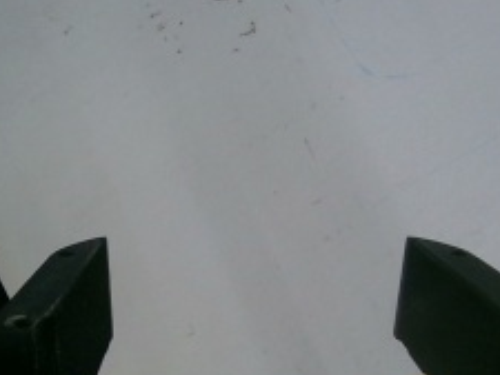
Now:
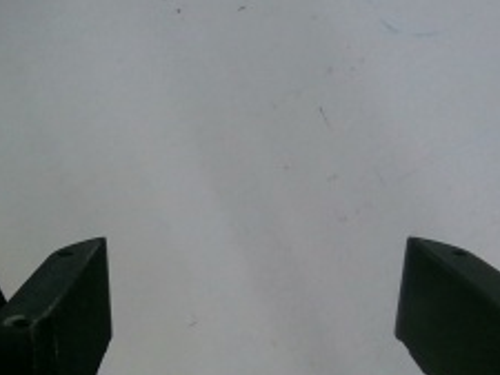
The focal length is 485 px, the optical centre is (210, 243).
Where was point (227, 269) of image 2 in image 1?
[222, 283]
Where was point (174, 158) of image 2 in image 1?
[174, 182]
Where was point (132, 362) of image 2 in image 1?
[133, 370]
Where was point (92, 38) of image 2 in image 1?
[100, 73]
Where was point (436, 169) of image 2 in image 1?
[408, 195]
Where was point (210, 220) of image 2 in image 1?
[206, 239]
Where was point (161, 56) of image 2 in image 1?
[162, 90]
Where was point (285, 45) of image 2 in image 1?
[274, 83]
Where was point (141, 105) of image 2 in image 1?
[144, 134]
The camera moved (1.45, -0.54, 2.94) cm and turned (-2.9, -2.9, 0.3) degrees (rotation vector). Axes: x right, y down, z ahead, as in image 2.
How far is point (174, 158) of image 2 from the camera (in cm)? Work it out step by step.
Match in image 1: (174, 182)
Lens distortion: small
Corrected for the turn = (174, 182) rotated by (2.9, 2.9, -0.3) degrees = (198, 157)
Shift in x = 198 - 174 = 24 px
Pixels from centre = 198 - 210 = -12 px
Depth = (focal length * move right - pixels from centre * move ahead) / shift = (485 * 1.45 - (-12) * 2.94) / 24 = (703.25 - (-35.28)) / 24 = 738.53 / 24 = 30.8 cm
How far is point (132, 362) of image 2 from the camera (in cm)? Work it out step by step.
Match in image 1: (133, 370)
Lens distortion: small
Corrected for the turn = (133, 370) rotated by (2.9, 2.9, -0.3) degrees = (159, 344)
Shift in x = 159 - 132 = 27 px
Pixels from centre = 159 - 210 = -51 px
Depth = (focal length * move right - pixels from centre * move ahead) / shift = (485 * 1.45 - (-51) * 2.94) / 27 = (703.25 - (-149.94)) / 27 = 853.19 / 27 = 31.6 cm
